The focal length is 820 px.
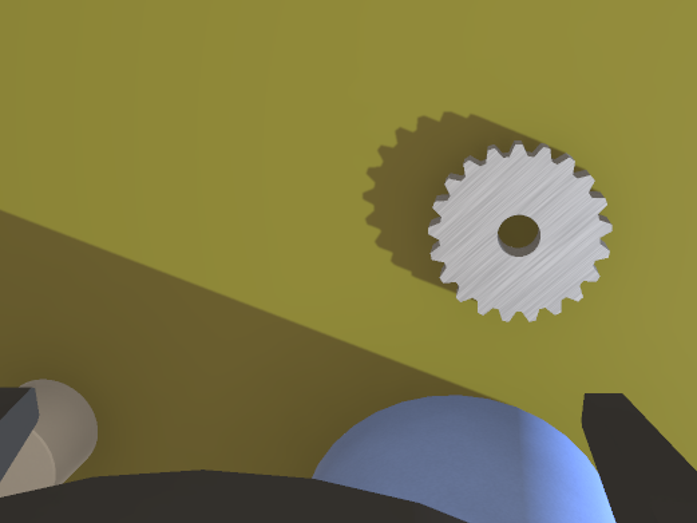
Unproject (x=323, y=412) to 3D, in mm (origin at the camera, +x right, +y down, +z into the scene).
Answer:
(-7, 40, 215)

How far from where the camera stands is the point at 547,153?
0.18 metres

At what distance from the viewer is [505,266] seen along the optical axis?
18.9 centimetres

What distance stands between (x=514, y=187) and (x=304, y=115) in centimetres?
5.3

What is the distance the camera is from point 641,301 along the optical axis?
0.19m

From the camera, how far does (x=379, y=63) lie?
0.627ft

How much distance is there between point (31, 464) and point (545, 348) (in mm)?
130

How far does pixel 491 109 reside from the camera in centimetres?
18.9

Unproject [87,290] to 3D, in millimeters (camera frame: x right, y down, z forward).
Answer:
(-68, 8, 218)

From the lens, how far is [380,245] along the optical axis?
20.2 centimetres

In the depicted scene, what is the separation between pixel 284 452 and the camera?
0.22 m

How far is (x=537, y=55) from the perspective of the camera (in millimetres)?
185

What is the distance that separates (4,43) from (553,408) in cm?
16.3
